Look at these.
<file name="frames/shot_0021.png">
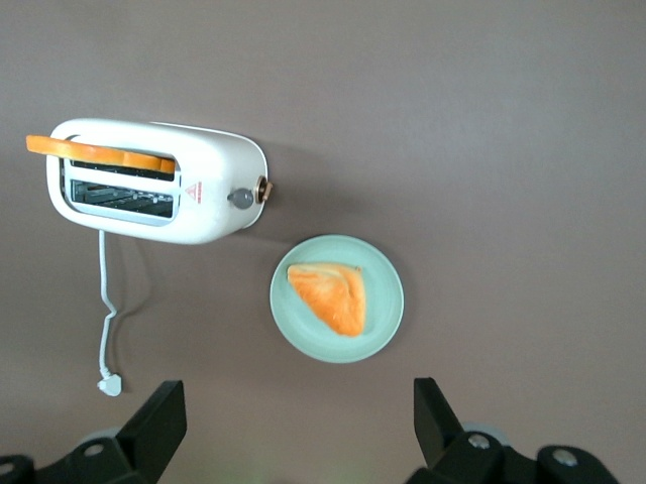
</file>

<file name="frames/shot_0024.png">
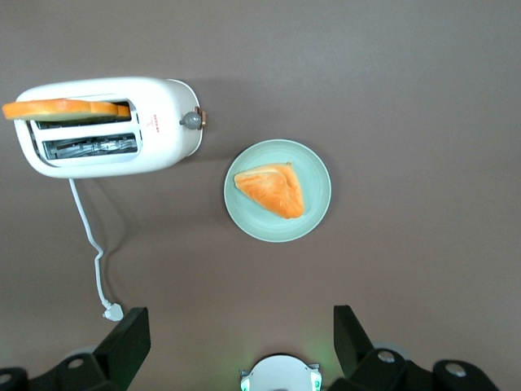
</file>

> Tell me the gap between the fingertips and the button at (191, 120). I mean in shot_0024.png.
32.3 centimeters
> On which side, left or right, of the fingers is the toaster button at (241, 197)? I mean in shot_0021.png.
Left
